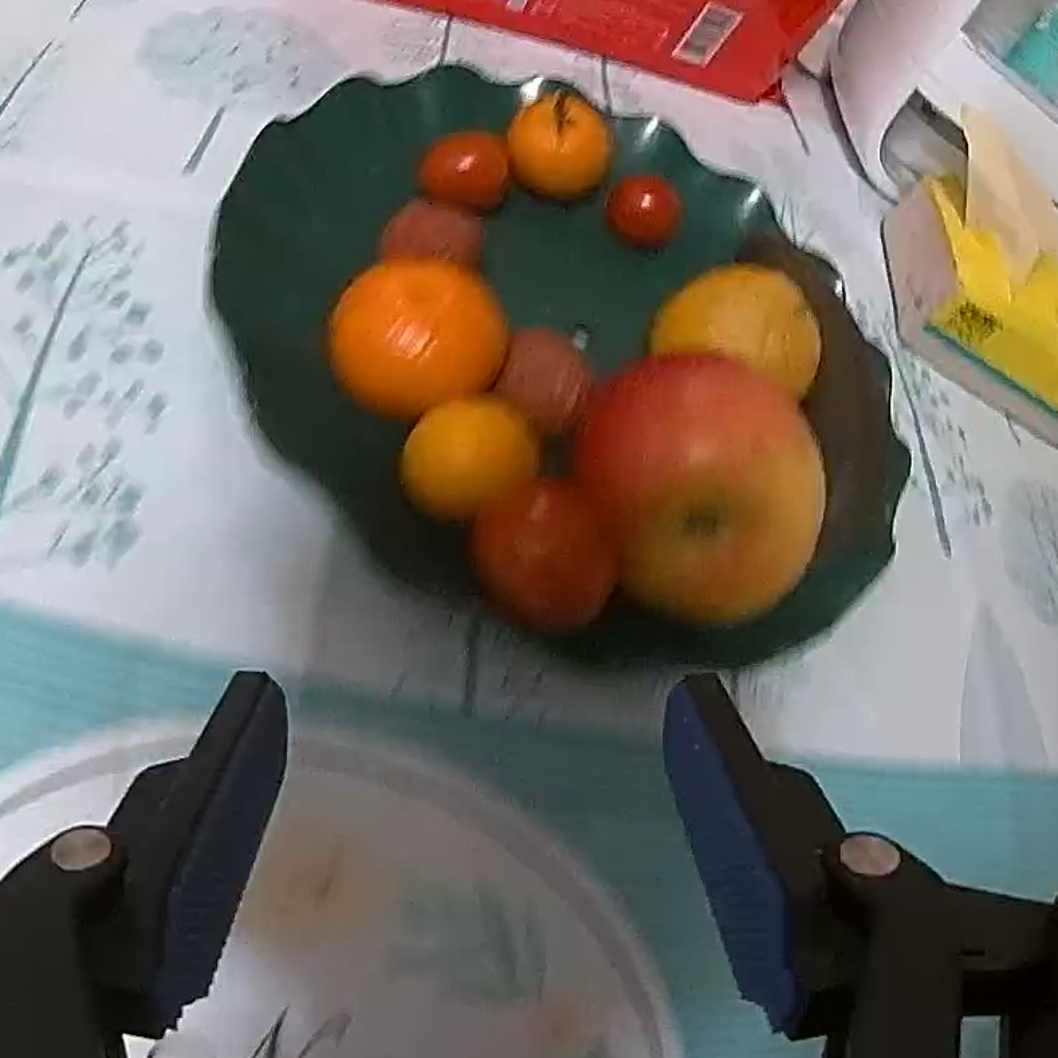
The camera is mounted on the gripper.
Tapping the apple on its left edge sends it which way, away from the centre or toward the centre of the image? away from the centre
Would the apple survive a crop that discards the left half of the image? yes
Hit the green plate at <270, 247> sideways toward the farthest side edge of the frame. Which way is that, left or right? right
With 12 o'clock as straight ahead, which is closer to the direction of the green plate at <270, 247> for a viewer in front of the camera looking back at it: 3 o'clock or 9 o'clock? 3 o'clock
